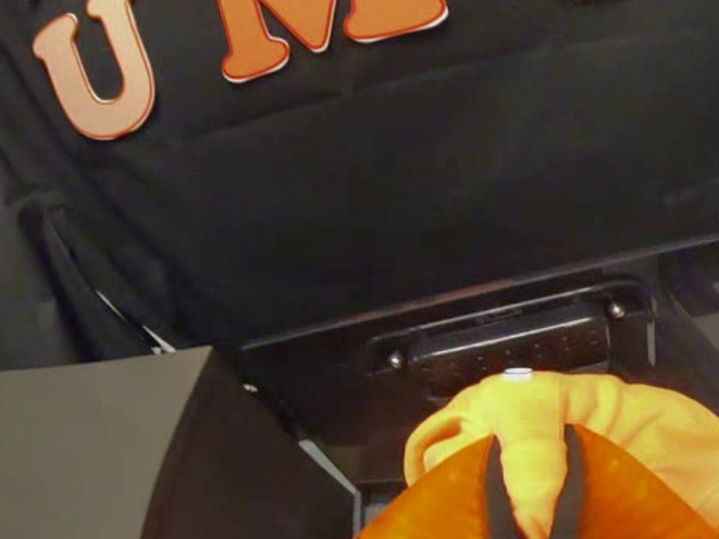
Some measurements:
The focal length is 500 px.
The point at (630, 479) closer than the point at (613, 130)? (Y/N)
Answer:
Y.
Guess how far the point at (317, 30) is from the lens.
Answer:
719 mm.
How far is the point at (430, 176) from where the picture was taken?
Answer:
839 mm.
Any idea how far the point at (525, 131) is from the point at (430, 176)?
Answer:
184 mm.
